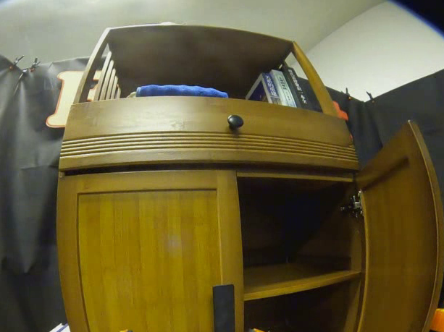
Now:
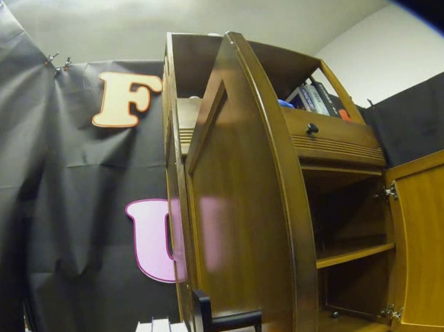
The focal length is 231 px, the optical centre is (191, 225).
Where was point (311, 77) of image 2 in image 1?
[284, 62]
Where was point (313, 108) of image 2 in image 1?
[276, 98]
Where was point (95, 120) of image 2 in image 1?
[49, 121]
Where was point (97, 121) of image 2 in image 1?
[50, 122]
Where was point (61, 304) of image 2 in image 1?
[7, 298]
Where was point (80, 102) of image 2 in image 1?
[40, 103]
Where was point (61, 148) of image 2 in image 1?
[16, 151]
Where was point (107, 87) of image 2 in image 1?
[64, 86]
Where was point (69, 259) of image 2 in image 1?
[15, 257]
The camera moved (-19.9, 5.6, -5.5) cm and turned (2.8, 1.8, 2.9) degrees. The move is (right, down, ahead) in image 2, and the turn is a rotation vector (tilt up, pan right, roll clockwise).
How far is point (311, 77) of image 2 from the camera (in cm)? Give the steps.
Same point in image 1: (284, 62)
Lens distortion: too large to triangulate
Depth ≈ 61.0 cm
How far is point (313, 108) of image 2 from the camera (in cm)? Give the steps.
Same point in image 1: (276, 98)
Lens distortion: too large to triangulate
Depth ≈ 57.6 cm
